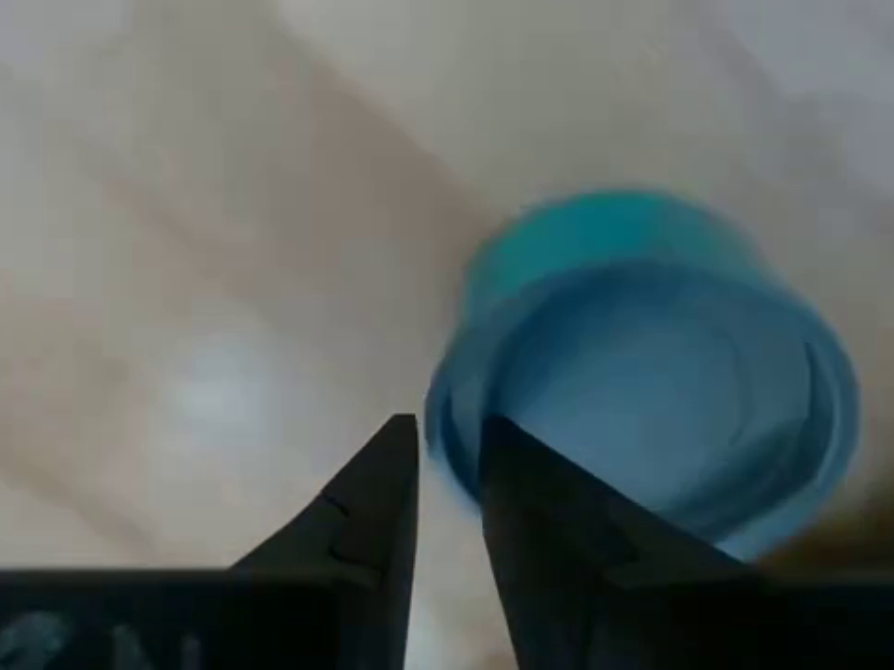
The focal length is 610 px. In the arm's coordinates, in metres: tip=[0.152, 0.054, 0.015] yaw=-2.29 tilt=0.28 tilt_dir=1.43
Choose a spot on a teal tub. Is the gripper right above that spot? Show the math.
Teal tub: at (652, 363)
Going straight down, the gripper lands at: (460, 419)
Offset right in the image ≈ 0.035 m
Offset up in the image ≈ 0.007 m
Image right, in the arm's axes = (cos(yaw), sin(yaw)) = (cos(-2.29), sin(-2.29)) = (-0.659, -0.752)
Image up, in the arm's axes = (-sin(yaw), cos(yaw)) = (0.752, -0.659)
Move = offset right × image right + offset up × image up = 0.035 × (-0.659, -0.752) + 0.007 × (0.752, -0.659) = (-0.018, -0.031) m
New position = tip + move = (0.152, 0.054) + (-0.018, -0.031) = (0.134, 0.023) m
Length of the move = √((-0.018)² + (-0.031)²) = 0.036 m
Lined up (within 0.02 m)? 0.036 ≥ 0.02, so no
